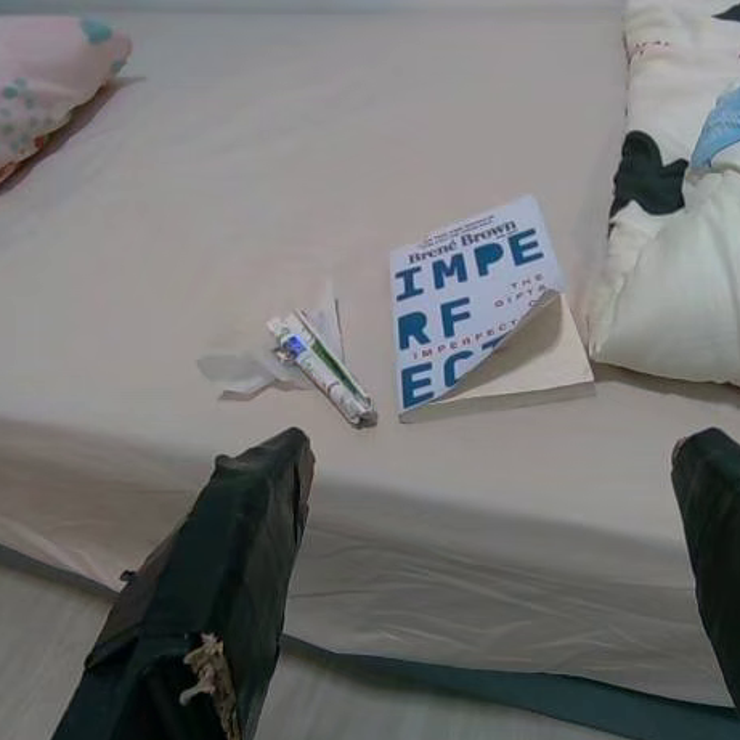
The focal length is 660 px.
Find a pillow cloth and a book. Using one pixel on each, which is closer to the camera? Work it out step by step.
Pillow cloth: at (2, 81), depth ≈ 73.2 cm
Book: at (487, 337), depth ≈ 47.6 cm
Comparison: 47.6 < 73.2
Closer to the camera: book
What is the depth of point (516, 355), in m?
0.474
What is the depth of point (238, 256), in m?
0.626
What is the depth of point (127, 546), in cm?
61.9
